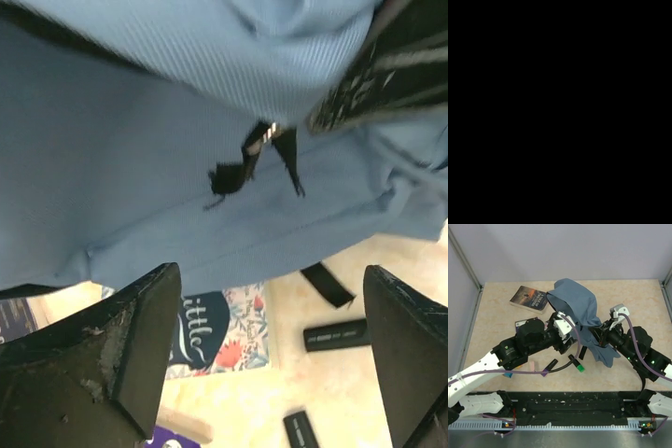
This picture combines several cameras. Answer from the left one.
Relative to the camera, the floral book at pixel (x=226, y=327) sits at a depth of 43.3 cm.
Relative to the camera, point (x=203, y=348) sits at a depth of 43.6 cm.
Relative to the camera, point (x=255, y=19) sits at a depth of 11.0 cm.
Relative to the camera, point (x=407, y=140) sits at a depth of 16.7 cm.
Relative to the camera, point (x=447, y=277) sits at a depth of 38.6 cm.
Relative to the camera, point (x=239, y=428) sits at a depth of 40.4 cm.
